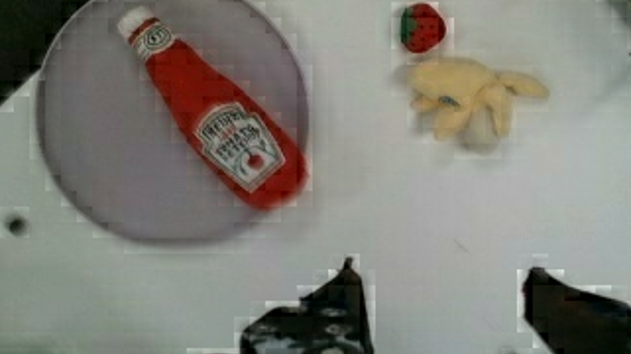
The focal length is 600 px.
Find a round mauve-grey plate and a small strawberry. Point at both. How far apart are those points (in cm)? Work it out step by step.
Round mauve-grey plate: at (89, 170), depth: about 53.8 cm
Small strawberry: at (421, 26), depth: about 54.3 cm
Difference across the image: about 32.3 cm
Depth difference = 54.3 - 53.8 = 0.5 cm
Straight-line distance = sqrt(difference across the image^2 + depth difference^2) = sqrt(32.3^2 + 0.5^2) = 32.3 cm
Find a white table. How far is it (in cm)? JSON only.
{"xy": [453, 199], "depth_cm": 56.0}
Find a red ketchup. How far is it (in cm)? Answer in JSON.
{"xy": [213, 130], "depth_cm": 49.2}
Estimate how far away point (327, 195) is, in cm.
55.7
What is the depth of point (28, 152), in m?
0.55
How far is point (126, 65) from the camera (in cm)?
54.0
